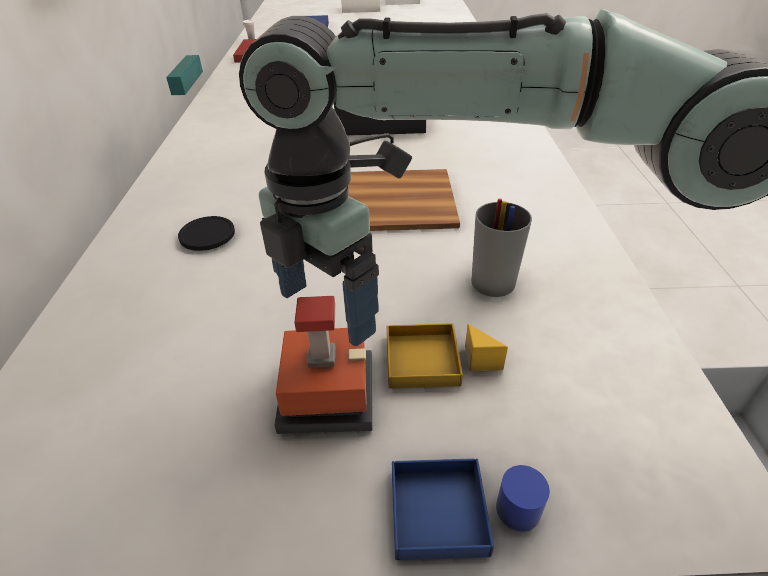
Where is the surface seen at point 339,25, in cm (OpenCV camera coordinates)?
(-17.2, -101.4, 196.5)

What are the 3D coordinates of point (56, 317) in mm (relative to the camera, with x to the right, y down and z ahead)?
(-474, 43, 736)

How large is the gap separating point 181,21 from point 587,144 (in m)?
2.169

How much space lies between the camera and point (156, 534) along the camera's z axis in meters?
0.497

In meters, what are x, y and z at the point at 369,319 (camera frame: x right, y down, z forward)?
(-0.014, 0.029, 0.475)

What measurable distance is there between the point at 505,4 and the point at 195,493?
11.785 feet

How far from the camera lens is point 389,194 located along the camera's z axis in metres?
0.960

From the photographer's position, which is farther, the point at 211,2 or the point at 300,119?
the point at 211,2

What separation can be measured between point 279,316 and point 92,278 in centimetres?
32.4

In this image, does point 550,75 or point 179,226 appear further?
point 179,226

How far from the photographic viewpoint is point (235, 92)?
142.7cm

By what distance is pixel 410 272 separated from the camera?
79.9 centimetres

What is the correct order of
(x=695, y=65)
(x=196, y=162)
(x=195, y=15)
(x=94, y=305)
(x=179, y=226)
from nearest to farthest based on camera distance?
(x=695, y=65) < (x=94, y=305) < (x=179, y=226) < (x=196, y=162) < (x=195, y=15)

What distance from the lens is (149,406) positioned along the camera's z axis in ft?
2.012

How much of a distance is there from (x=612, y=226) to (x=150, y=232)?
1.965m

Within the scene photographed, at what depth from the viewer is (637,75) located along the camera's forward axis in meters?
0.315

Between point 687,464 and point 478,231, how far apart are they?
0.363m

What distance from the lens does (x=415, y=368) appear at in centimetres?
64.6

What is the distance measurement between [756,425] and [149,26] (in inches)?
95.40

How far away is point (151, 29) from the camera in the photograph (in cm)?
194.7

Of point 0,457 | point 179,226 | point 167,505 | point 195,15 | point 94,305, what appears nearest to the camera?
point 167,505

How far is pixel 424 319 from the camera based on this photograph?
71.8 centimetres

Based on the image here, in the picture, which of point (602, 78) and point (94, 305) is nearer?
point (602, 78)
